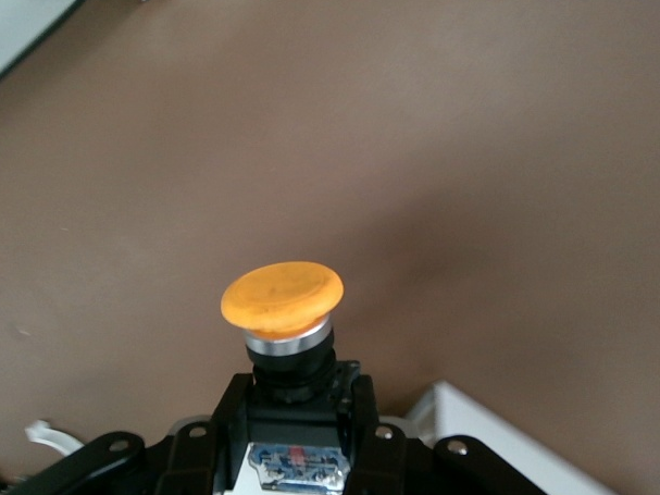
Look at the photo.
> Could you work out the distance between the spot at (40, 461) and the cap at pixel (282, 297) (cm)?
About 87.2 centimeters
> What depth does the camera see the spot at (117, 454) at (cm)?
About 10.6 centimeters
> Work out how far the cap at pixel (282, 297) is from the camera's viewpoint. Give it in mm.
About 131 millimeters
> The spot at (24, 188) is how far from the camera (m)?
About 0.583 meters
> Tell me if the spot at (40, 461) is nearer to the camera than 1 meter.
Yes
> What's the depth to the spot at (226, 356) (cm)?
About 59.1 centimeters
